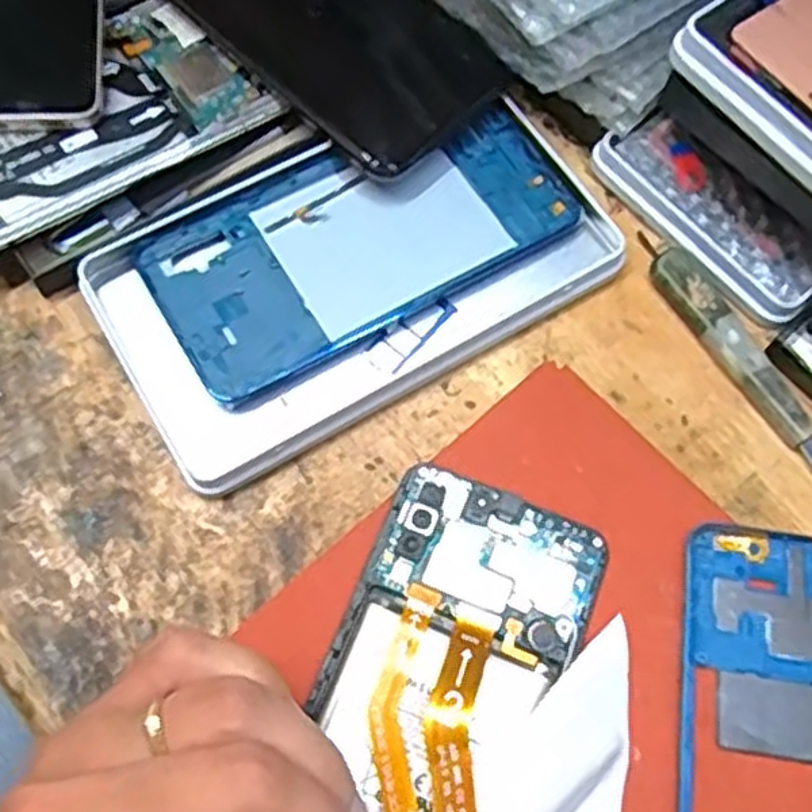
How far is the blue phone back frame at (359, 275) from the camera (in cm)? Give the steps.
Opposite edges: (172, 334), (539, 149)
Real span ≈ 15.2 cm
Span in the image = √((539 - 172)² + (334 - 149)²) = 411 px
Focal length ≈ 910 px
Distance = focal length · real span / span in the image = 910 · 15.2 / 411 = 33.7 cm
